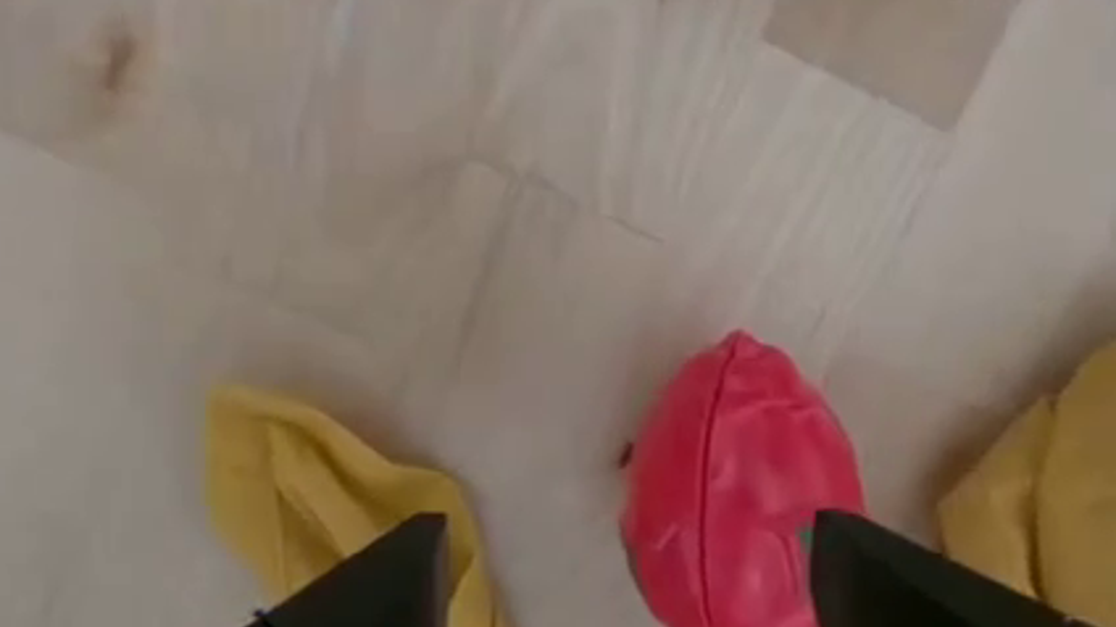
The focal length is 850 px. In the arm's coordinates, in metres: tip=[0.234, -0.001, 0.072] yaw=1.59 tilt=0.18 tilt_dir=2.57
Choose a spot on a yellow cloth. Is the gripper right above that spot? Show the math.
Yellow cloth: at (401, 493)
Spot straight below the gripper: (553, 406)
Gap right in the image ≈ -0.033 m
Gap up in the image ≈ -0.017 m
Image right, in the arm's axes = (cos(yaw), sin(yaw)) = (cos(1.59), sin(1.59)) = (-0.019, 1.000)
Image up, in the arm's axes = (-sin(yaw), cos(yaw)) = (-1.000, -0.019)
Move = gap right * image right + gap up * image up = -0.033 * (-0.019, 1.000) + (-0.017) * (-1.000, -0.019) = (0.018, -0.033) m
New position = tip + move = (0.234, -0.001) + (0.018, -0.033) = (0.252, -0.034) m
Length of the move = sqrt(0.018^2 + (-0.033)^2) = 0.038 m
Lined up (within 0.02 m)? 0.038 >= 0.02, so no
